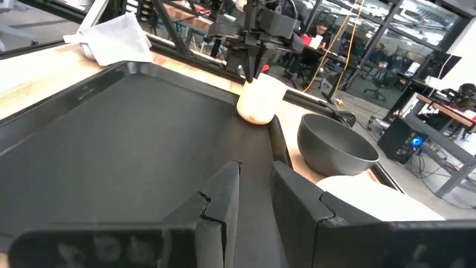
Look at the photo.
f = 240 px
In the gripper's forward direction, the gap from the tips to the bowl seen at (339,153) measures 25.4 centimetres.
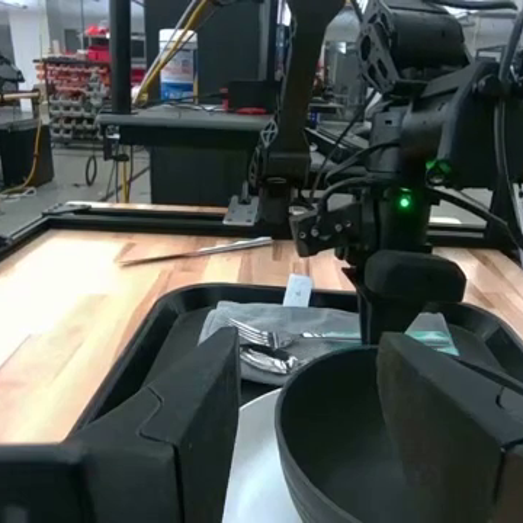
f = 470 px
In the gripper's forward direction, the gap from the tips to the black tray seen at (490,346) measures 32.7 centimetres.
